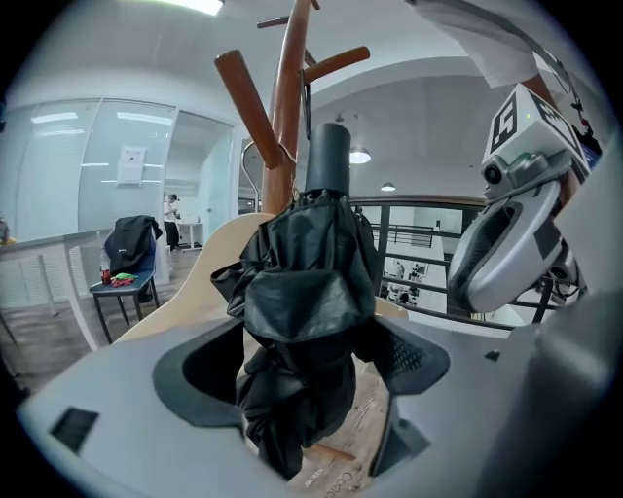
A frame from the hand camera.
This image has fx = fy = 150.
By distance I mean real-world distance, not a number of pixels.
How far is the spot at pixel x=395, y=179 away from the spot at pixel x=223, y=171? 17.7 ft
Give an estimate of the distance between the spot at pixel x=379, y=181 and the spot at pixel x=236, y=202. 17.0 ft
Of the spot at pixel x=223, y=171 and the spot at pixel x=421, y=180, which one is farther from the camera? the spot at pixel x=421, y=180
What's the range from the camera to the spot at pixel x=236, y=202? 6.9 ft
